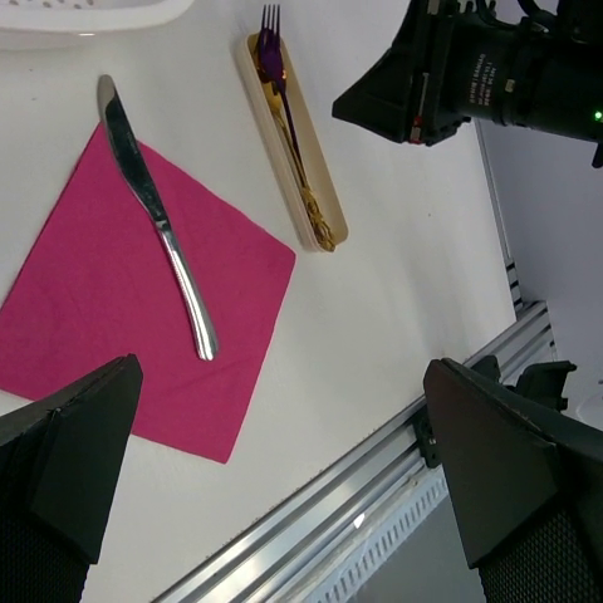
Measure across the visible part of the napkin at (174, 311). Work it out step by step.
Physical size ≈ 20.1 cm
Endpoints: (32, 251), (267, 350)
Apparent size = √((267 − 32)² + (350 − 251)²) = 255 px
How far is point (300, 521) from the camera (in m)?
0.451
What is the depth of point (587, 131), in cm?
28.9
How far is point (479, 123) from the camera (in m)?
0.721
